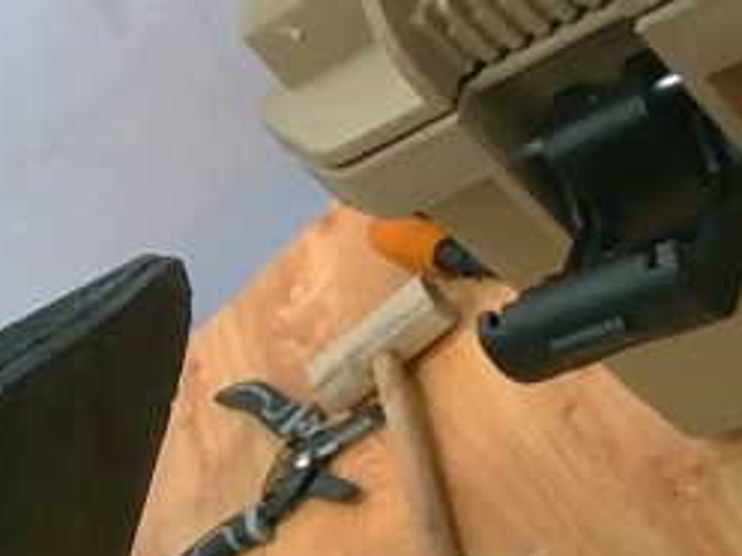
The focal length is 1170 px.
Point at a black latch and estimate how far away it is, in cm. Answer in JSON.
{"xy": [650, 249], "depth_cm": 22.8}
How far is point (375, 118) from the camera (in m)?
0.280
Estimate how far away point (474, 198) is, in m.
0.306
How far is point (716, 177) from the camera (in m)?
0.265
